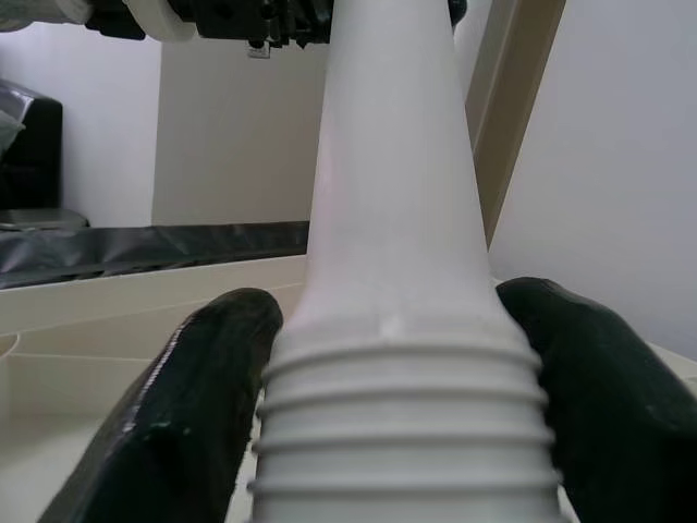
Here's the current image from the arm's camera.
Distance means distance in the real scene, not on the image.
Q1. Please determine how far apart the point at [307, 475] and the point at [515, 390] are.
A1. approx. 3.2 centimetres

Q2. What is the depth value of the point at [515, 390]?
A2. approx. 6.3 centimetres

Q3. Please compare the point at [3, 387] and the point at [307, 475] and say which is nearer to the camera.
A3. the point at [307, 475]

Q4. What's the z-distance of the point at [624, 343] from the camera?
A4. approx. 6.6 centimetres

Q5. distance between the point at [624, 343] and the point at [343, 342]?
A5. approx. 4.3 centimetres

